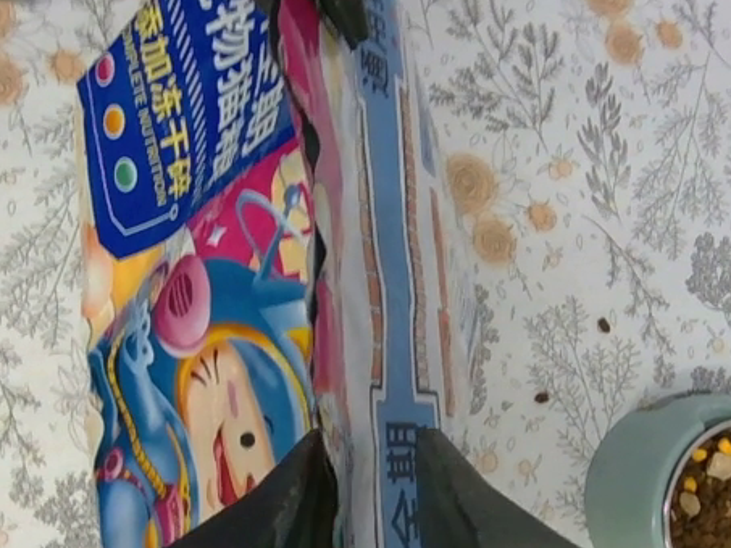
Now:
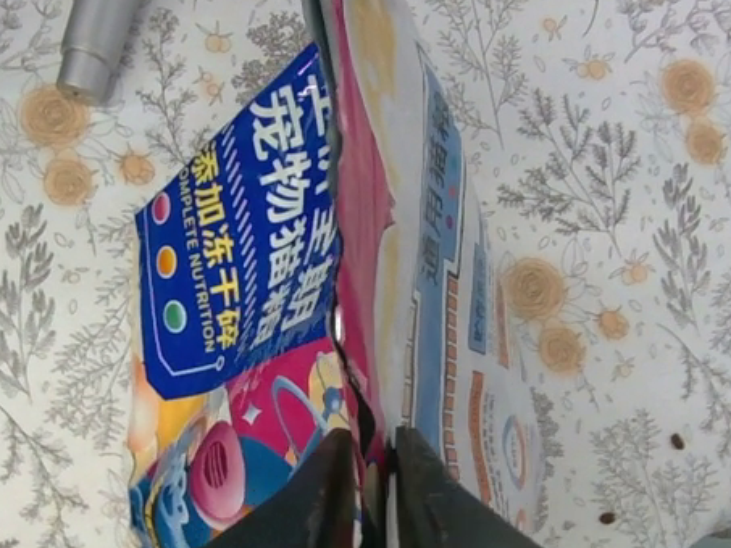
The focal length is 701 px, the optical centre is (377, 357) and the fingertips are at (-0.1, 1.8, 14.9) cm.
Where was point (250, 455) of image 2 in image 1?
[215, 274]
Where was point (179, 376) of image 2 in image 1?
[132, 234]
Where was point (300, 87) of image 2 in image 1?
out of view
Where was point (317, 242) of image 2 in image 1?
[265, 72]
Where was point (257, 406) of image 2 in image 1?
[222, 226]
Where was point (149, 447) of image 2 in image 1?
[104, 310]
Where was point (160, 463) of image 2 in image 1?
[119, 320]
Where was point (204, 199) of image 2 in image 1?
[149, 54]
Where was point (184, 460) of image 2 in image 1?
[146, 306]
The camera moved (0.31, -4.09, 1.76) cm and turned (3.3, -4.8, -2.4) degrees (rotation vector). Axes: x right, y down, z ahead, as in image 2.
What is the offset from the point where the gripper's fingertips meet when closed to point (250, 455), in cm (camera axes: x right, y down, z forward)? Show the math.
Match in image 1: (215, 274)
Lens distortion: small
With the camera's turn undone = (215, 274) rotated by (-3.3, 4.8, 2.4) degrees = (279, 310)
Disparity in y = 310 - 455 = -145 px
Pixels from centre = 310 - 357 = -47 px
Depth = (focal length × move down - pixels from centre × move ahead) / disparity = (701 × (-4.09) - (-47) × 1.76) / (-145) = (-2867.09 - (-82.72)) / (-145) = -2784.37 / (-145) = 19.2 cm
Right of the camera = (x - centre x) × depth / focal length = (250 - 377) × 19.2 / 701 = -3.5 cm
Down from the camera = (y - centre y) × depth / focal length = (455 - 357) × 19.2 / 701 = 2.7 cm
From the fingertips = (right, down, depth) - fingertips = (-3.5, 2.7, 19.2) - (-0.1, 1.8, 14.9) = (-3.4, 0.9, 4.3) cm
Between the fingers? no
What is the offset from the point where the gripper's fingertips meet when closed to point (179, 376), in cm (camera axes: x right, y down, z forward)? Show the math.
Match in image 1: (132, 234)
Lens distortion: small
With the camera's turn undone = (132, 234) rotated by (-3.3, 4.8, 2.4) degrees = (202, 269)
Disparity in y = 269 - 376 = -107 px
Pixels from centre = 269 - 357 = -88 px
Depth = (focal length × move down - pixels from centre × move ahead) / disparity = (701 × (-4.09) - (-88) × 1.76) / (-107) = (-2867.09 - (-154.88)) / (-107) = -2712.21 / (-107) = 25.3 cm
Right of the camera = (x - centre x) × depth / focal length = (179 - 377) × 25.3 / 701 = -7.1 cm
Down from the camera = (y - centre y) × depth / focal length = (376 - 357) × 25.3 / 701 = 0.7 cm
From the fingertips = (right, down, depth) - fingertips = (-7.1, 0.7, 25.3) - (-0.1, 1.8, 14.9) = (-7.0, -1.1, 10.4) cm
Between the fingers? no
